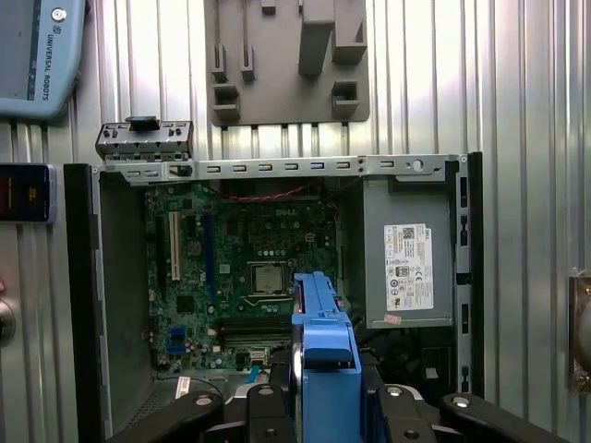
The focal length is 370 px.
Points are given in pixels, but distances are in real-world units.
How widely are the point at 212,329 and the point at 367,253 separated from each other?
9.24 inches

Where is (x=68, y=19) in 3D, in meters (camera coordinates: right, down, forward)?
(-0.274, -0.250, 0.437)

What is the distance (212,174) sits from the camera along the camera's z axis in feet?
1.017

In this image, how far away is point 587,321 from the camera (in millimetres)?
474

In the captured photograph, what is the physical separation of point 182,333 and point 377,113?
382 millimetres

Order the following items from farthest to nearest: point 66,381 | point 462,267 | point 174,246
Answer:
point 66,381 → point 174,246 → point 462,267

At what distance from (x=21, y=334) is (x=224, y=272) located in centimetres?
29.2

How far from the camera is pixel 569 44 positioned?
483 millimetres

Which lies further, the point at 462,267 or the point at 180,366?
the point at 180,366

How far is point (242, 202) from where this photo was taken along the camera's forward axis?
18.28 inches

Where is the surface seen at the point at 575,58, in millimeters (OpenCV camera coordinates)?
(375, -224, 483)

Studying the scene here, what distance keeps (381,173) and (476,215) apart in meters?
0.091

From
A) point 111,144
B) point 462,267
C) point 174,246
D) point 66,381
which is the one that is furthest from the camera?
point 66,381

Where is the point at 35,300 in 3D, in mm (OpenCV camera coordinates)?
(-349, 100, 485)

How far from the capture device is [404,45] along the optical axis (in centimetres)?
48.1

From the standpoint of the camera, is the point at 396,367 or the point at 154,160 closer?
the point at 154,160

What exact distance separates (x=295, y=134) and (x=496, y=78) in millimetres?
279

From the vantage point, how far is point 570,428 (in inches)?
19.51

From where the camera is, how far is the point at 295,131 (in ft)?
1.578

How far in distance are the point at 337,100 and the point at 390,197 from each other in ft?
0.637

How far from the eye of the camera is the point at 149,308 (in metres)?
0.468

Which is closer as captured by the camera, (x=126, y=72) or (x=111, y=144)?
(x=111, y=144)

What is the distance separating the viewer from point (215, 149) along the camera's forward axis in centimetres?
48.1
